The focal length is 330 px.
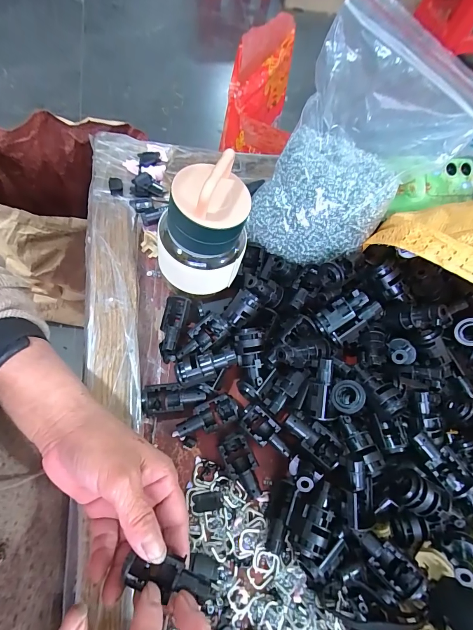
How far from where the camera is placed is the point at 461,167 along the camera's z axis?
396mm

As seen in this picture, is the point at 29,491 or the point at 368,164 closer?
the point at 29,491

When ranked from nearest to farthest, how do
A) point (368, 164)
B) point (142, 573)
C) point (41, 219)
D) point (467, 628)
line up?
1. point (142, 573)
2. point (467, 628)
3. point (368, 164)
4. point (41, 219)

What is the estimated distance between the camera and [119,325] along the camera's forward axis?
295 mm

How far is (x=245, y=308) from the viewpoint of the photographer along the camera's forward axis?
30.2cm

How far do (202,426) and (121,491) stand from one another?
0.096 meters

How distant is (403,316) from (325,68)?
0.720 ft

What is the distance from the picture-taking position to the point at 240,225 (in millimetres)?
250

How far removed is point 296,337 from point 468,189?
28.6cm

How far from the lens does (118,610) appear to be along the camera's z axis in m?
0.215

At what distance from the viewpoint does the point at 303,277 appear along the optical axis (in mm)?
330

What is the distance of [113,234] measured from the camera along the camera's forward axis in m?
0.332

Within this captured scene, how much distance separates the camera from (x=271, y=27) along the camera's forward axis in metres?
0.611

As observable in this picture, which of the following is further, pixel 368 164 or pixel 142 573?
pixel 368 164

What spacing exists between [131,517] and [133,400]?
102 mm

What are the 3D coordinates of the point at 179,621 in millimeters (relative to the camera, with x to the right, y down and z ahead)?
(-30, 164, 165)

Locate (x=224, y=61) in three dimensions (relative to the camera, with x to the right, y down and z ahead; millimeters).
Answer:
(-63, -1238, 1705)

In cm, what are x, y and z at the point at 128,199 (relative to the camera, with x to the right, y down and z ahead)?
(-11.3, -11.9, 34.9)

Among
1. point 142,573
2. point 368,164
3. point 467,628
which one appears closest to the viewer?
point 142,573

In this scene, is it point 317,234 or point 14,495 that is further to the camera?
point 317,234

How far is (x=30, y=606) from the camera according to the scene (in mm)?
212

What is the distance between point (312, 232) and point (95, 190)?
228 mm

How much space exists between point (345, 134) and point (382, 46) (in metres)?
0.064
